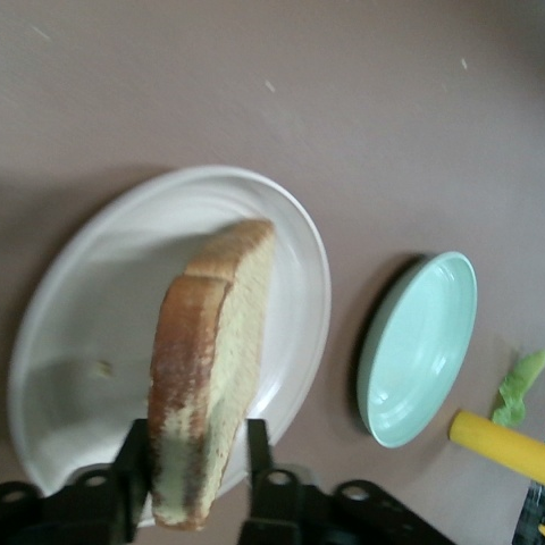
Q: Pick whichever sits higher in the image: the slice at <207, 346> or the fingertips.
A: the slice at <207, 346>
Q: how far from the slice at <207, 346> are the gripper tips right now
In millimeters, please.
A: 65 millimeters
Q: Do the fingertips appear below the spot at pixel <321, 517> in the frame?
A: no
